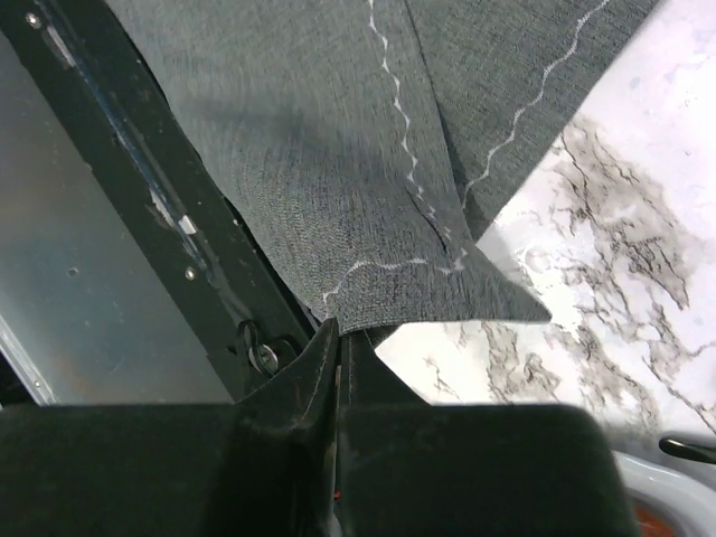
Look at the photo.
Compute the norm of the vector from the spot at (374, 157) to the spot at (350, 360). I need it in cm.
Estimated: 16.1 cm.
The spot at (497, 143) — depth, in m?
Roughly 0.223 m from the viewpoint.
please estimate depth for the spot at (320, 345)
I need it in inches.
That's 4.6 in.
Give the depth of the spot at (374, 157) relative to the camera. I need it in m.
Close to 0.240 m.
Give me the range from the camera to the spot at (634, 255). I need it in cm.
Estimated at 21.4 cm.
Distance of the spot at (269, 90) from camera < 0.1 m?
No.
